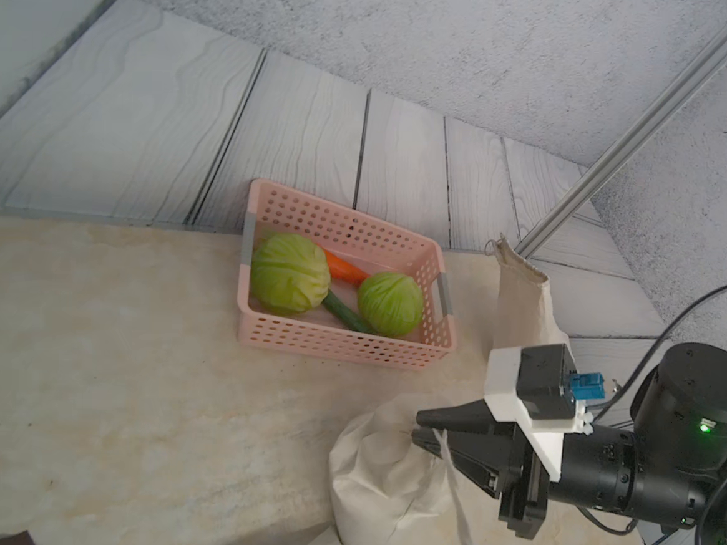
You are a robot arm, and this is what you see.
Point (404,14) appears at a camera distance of 20.8 inches.
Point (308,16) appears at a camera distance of 20.2 inches.
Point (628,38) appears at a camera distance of 24.0 inches.
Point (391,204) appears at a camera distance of 28.8 inches.
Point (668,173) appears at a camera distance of 28.4 inches.
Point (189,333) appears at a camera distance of 21.5 inches.
